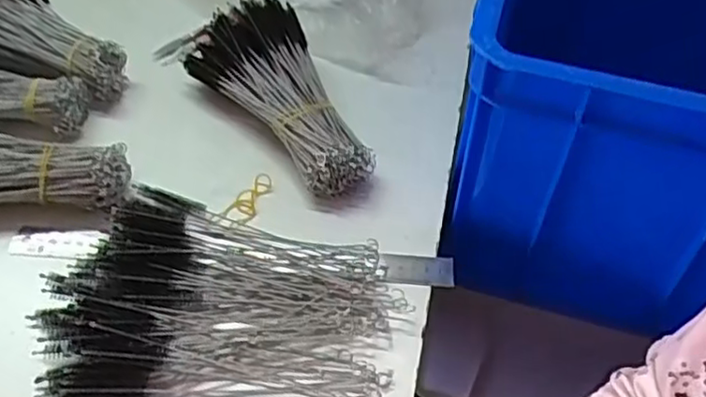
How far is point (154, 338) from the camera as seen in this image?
442 mm

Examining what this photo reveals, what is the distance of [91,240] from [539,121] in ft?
1.100

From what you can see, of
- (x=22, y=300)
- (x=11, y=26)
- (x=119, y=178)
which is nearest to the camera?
(x=22, y=300)

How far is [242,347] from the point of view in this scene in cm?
45.1

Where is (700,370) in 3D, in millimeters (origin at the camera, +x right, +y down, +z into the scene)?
(160, 79, 307)

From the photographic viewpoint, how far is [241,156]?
58.6cm

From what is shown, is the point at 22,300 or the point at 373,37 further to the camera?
the point at 373,37

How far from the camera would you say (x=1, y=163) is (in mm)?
508

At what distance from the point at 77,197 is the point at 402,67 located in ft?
1.084

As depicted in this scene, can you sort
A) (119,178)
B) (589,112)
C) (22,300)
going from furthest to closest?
(119,178) > (22,300) > (589,112)

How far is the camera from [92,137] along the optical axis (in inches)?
23.60

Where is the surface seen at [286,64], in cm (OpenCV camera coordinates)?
(-5.8, -11.8, 59.4)

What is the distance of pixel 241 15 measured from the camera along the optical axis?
60.7 centimetres

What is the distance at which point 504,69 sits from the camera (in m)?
0.423

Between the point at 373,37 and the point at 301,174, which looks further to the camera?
the point at 373,37

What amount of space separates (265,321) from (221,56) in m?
0.259

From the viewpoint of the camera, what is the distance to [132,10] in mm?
764

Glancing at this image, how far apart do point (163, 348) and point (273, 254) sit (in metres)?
0.103

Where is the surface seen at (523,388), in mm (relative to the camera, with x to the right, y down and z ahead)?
(179, 198, 703)

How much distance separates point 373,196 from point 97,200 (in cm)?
21.5

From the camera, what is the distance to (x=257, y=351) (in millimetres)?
452

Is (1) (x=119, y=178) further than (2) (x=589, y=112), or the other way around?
(1) (x=119, y=178)

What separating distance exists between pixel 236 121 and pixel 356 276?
0.677ft
